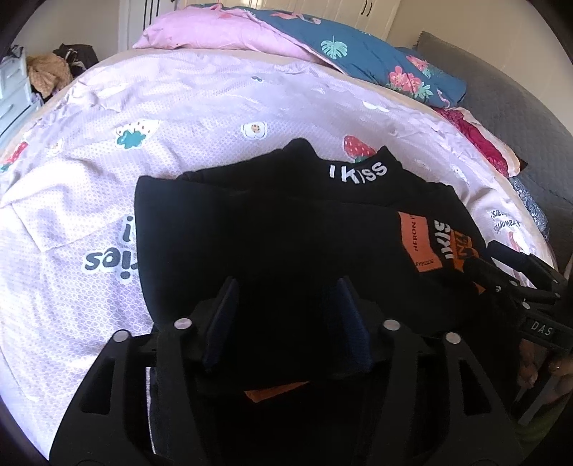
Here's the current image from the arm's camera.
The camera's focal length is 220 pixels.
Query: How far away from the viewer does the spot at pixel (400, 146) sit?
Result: 35.3 cm
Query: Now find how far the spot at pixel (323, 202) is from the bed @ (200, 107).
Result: 22.7 cm
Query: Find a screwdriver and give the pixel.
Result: I don't see a screwdriver.
